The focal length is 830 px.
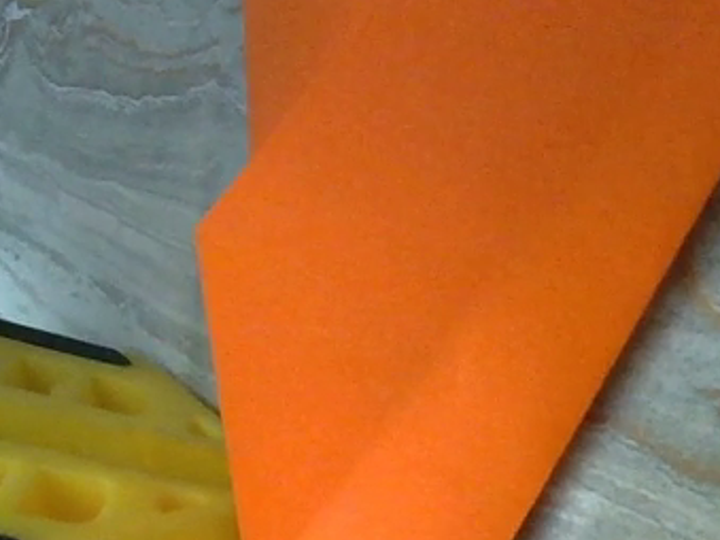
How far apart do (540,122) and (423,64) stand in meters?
0.016

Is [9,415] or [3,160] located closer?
[9,415]

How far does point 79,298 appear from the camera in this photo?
0.592 ft

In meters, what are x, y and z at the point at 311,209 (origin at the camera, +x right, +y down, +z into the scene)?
(-0.006, -0.008, 0.110)

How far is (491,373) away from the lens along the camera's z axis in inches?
3.74

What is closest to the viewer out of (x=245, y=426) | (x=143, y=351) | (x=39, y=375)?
(x=245, y=426)

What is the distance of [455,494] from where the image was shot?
10.2 cm

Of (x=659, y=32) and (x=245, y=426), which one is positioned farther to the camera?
(x=245, y=426)

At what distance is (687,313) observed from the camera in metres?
0.080

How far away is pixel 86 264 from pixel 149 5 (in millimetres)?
57

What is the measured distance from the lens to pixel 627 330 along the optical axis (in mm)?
84

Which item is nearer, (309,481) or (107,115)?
(309,481)

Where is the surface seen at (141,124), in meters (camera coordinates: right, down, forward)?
(-0.037, -0.025, 0.152)

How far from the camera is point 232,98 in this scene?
0.131 m

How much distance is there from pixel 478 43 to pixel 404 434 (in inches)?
1.87

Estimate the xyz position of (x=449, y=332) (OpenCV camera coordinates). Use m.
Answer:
(0.011, 0.007, 0.098)

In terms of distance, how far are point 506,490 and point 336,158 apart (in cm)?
4.6

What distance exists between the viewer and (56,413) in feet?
0.428

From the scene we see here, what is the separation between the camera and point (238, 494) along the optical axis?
122 mm

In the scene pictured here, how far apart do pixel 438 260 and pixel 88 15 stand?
9.6 cm

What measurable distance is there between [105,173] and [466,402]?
0.095 metres

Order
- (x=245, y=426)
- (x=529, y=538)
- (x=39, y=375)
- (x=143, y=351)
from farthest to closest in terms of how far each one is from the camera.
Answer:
(x=143, y=351), (x=39, y=375), (x=245, y=426), (x=529, y=538)

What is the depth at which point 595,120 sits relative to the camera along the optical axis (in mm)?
82
